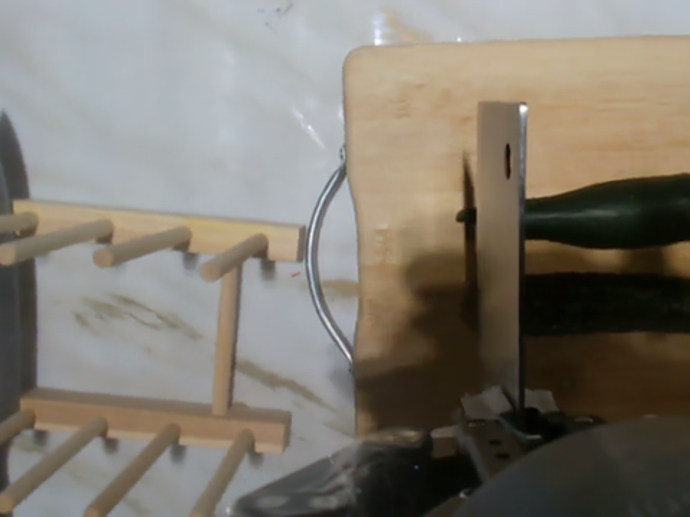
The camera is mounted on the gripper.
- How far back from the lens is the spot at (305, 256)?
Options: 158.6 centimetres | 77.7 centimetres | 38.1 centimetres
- 38.1 centimetres
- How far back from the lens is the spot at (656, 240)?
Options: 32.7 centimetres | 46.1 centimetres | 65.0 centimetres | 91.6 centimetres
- 32.7 centimetres
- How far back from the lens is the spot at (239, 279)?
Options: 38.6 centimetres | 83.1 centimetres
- 38.6 centimetres
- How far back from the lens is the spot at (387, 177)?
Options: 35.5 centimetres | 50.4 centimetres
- 35.5 centimetres
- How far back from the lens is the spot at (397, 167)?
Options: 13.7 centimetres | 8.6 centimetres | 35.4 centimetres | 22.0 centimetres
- 35.4 centimetres
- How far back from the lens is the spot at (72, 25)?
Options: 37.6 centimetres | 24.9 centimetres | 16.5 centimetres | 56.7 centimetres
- 37.6 centimetres
